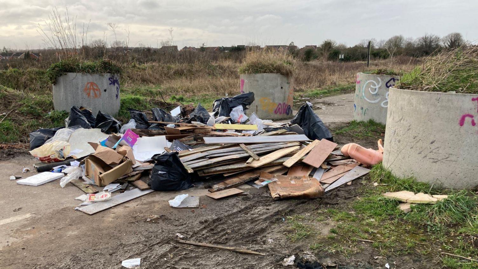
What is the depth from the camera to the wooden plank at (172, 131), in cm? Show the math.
Edges: (165, 130), (180, 131)
Physical size across the line of sight ~ 31.9 cm
Size in the image = sqrt((180 - 165)**2 + (131 - 130)**2) = 15 px
Focal length ~ 320 px
Distance from the camera = focal length * physical size / size in the image = 320 * 31.9 / 15 = 680.5 cm
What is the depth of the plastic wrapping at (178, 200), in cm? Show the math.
Edges: (169, 205), (188, 194)
Physical size across the line of sight ~ 29.4 cm
Size in the image = sqrt((188 - 169)**2 + (205 - 194)**2) = 22 px
Distance from the camera = focal length * physical size / size in the image = 320 * 29.4 / 22 = 427.6 cm
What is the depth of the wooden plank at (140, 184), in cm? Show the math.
Edges: (131, 182), (150, 188)
Physical size across the line of sight ~ 30.9 cm
Size in the image = sqrt((150 - 131)**2 + (188 - 182)**2) = 20 px
Distance from the camera = focal length * physical size / size in the image = 320 * 30.9 / 20 = 494.4 cm
